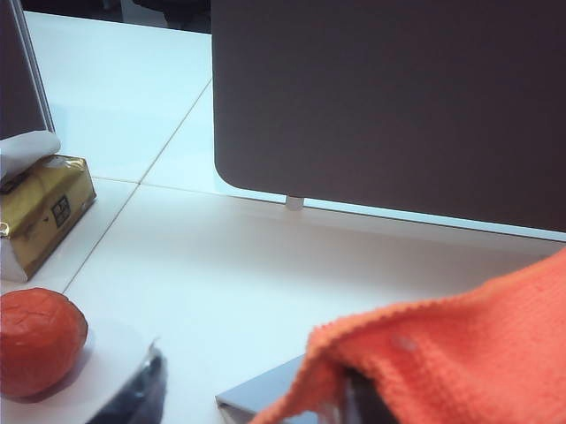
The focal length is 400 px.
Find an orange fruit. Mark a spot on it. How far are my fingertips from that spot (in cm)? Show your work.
Where the fingertips would meet: at (251, 373), depth ≈ 9.5 cm
Orange fruit: at (44, 329), depth ≈ 26.8 cm
Forward = object depth - fingertip depth = 26.8 - 9.5 = 17.3 cm
Right of the fingertips ≈ -15.4 cm
Down from the fingertips ≈ 3.9 cm
Distance = sqrt(forward^2 + right^2 + down^2) = sqrt(17.3^2 + (-15.4)^2 + 3.9^2) = 23.5 cm
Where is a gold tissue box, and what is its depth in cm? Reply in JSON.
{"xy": [46, 199], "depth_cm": 38.8}
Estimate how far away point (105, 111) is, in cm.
66.9
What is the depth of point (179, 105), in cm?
71.7
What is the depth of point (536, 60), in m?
0.375
